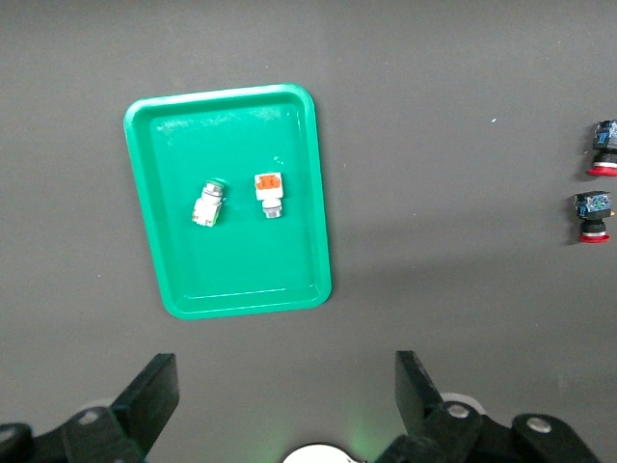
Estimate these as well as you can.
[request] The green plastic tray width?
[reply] The width across the green plastic tray works out to 0.262 metres.
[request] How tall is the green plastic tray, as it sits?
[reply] As it sits, the green plastic tray is 0.030 metres tall.
